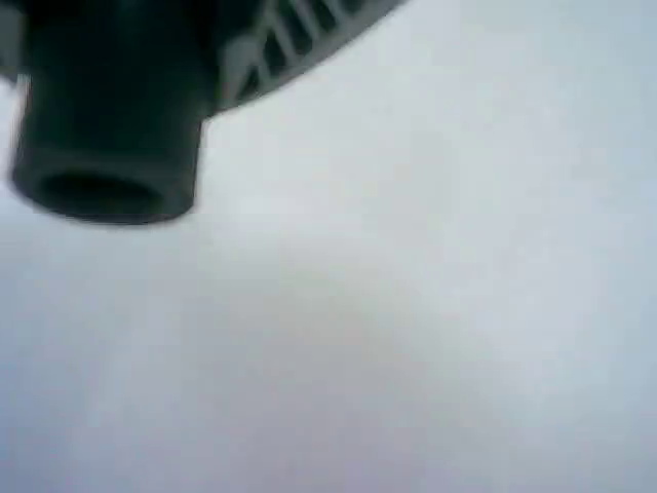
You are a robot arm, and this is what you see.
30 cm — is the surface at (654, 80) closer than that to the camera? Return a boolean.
True

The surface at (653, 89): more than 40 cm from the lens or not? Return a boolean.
False

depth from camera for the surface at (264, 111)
About 15.6 cm from the camera.

